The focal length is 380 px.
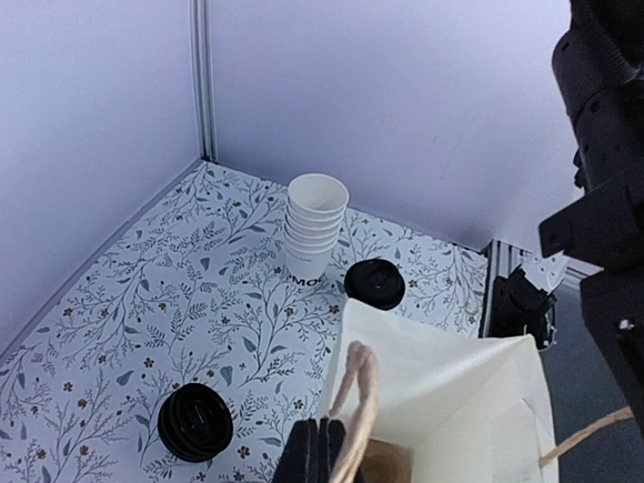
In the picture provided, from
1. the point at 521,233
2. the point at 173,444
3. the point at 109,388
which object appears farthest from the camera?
the point at 521,233

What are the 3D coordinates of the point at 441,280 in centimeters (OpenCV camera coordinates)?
(22.9, 7.4, 70.1)

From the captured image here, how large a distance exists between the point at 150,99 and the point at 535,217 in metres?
0.84

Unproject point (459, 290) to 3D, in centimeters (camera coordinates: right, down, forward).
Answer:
(26.1, 9.3, 68.7)

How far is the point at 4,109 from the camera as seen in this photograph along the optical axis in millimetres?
383

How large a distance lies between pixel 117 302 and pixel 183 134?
0.43 metres

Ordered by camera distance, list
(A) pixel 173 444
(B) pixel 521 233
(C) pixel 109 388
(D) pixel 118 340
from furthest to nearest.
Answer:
(B) pixel 521 233
(D) pixel 118 340
(C) pixel 109 388
(A) pixel 173 444

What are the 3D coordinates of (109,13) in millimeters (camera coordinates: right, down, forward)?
(-357, -385, 490)

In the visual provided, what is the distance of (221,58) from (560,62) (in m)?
0.76

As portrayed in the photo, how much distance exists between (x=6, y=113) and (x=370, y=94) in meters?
0.64

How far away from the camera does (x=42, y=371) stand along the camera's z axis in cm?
46.9

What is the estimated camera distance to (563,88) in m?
0.15

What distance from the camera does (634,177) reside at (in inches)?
3.50

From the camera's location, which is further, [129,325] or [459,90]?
[459,90]

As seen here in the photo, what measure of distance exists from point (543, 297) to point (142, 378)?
2.032ft

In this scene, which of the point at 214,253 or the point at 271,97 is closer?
the point at 214,253

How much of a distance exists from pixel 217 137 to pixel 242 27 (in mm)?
299

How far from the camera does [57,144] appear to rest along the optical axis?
0.50 meters

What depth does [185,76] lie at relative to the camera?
75.1cm

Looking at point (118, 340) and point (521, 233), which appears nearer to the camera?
point (118, 340)

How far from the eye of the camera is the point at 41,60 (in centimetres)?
41.0

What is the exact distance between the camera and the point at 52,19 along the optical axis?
1.296ft

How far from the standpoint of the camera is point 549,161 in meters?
0.64
